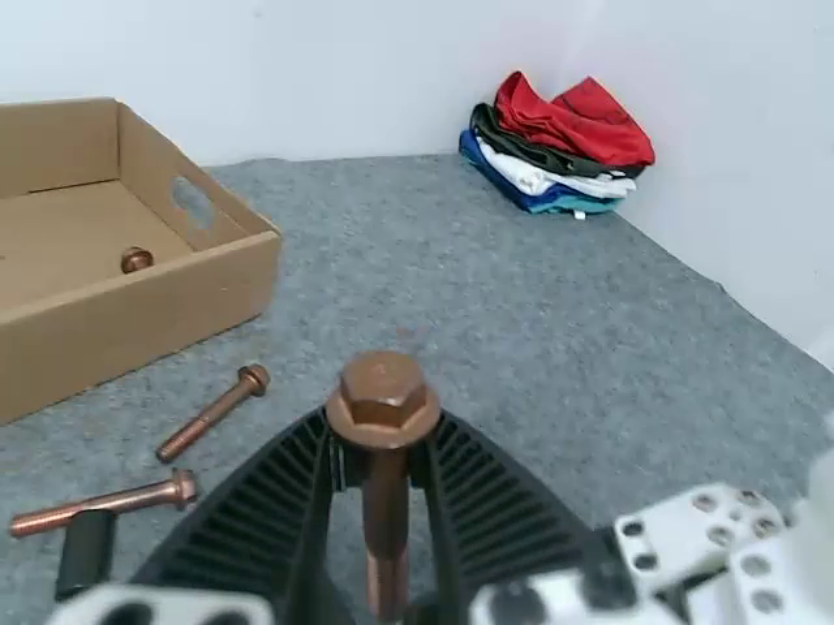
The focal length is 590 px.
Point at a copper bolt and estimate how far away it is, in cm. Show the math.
Pixel: (253, 378)
Edge pixels: (168, 462), (265, 368)
Size in pixels = sqrt((265 - 168)**2 + (462 - 368)**2) = 135 px
Physical size ~ 6.3 cm
Distance from the camera = focal length * physical size / size in pixels = 590 * 6.3 / 135 = 27.5 cm
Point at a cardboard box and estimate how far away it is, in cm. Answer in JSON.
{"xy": [54, 328], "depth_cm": 24.7}
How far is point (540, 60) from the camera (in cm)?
65.0
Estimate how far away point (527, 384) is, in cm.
37.5
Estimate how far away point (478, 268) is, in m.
0.429
